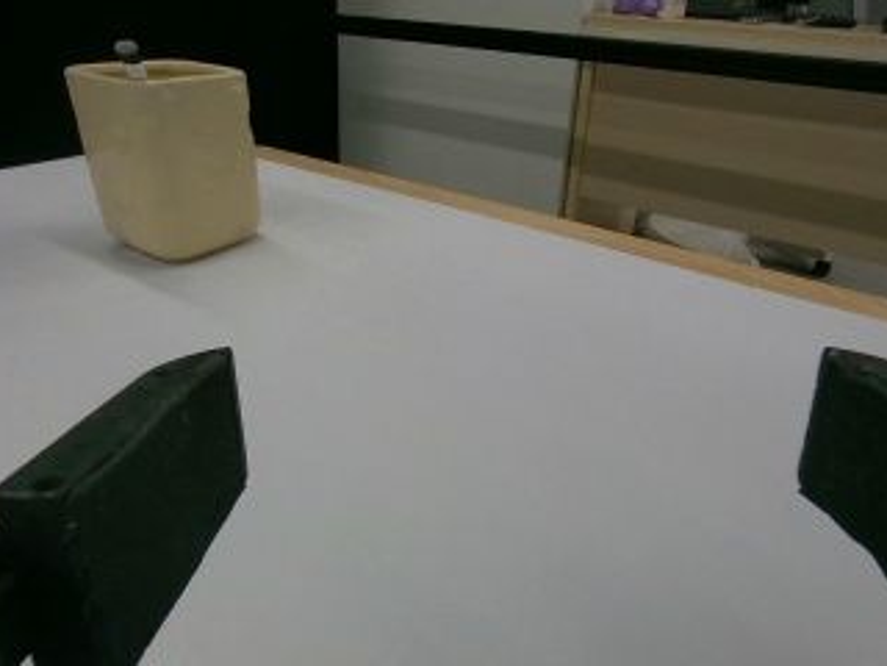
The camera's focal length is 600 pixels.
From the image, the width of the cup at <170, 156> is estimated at 4.0 in.
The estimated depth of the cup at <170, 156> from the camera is 13.7 in.
